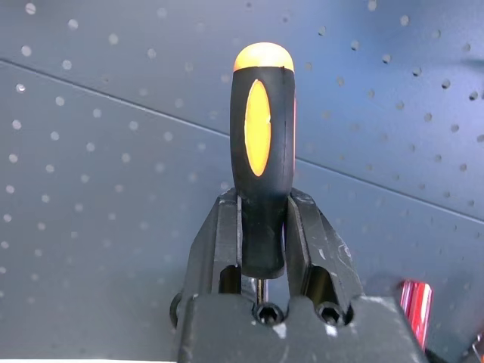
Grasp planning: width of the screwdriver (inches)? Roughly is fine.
around 1 in
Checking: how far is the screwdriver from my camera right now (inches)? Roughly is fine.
around 4 in
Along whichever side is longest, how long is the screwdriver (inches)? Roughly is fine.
around 3 in
